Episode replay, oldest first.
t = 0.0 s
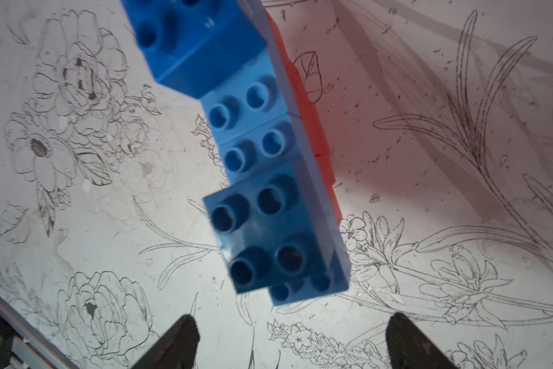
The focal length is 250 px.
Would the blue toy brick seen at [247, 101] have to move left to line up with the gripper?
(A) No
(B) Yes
(A)
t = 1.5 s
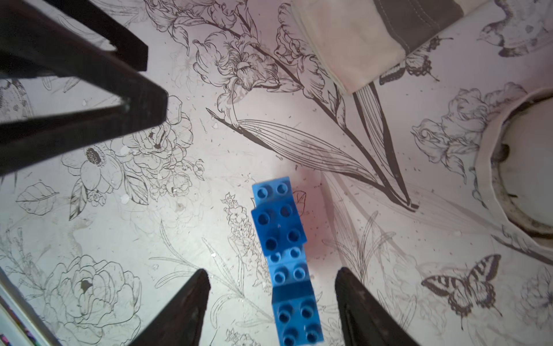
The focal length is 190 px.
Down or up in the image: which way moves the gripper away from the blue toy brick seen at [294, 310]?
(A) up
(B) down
(A)
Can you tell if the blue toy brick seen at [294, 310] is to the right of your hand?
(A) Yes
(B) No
(A)
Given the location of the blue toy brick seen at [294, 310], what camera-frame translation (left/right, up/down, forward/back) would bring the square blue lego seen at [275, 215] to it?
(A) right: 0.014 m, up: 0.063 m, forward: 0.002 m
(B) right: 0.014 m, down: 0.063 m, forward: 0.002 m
(B)
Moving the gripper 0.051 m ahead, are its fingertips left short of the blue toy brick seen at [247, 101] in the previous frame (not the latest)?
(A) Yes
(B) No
(B)
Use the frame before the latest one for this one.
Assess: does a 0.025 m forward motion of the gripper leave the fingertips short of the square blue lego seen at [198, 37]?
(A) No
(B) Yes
(A)
